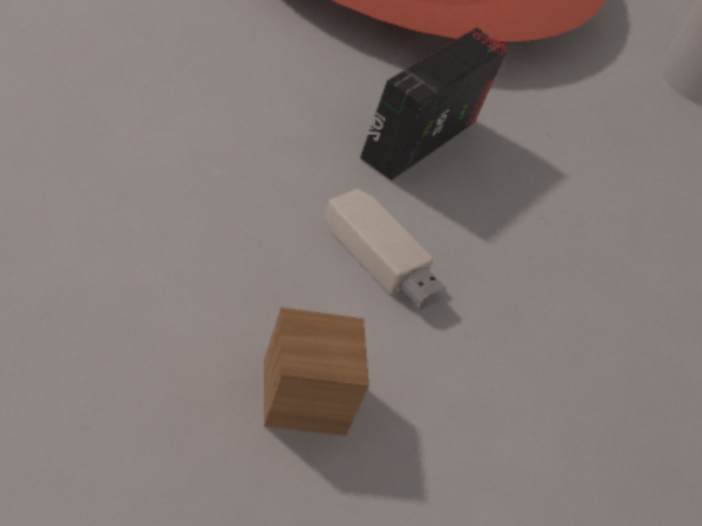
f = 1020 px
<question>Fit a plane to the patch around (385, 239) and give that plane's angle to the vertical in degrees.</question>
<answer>90</answer>
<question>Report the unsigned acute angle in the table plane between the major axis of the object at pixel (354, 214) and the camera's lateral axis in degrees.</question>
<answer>50</answer>
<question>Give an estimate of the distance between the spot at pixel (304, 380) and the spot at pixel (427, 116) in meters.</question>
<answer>0.132</answer>
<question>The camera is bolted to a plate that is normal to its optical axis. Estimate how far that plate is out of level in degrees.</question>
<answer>47</answer>
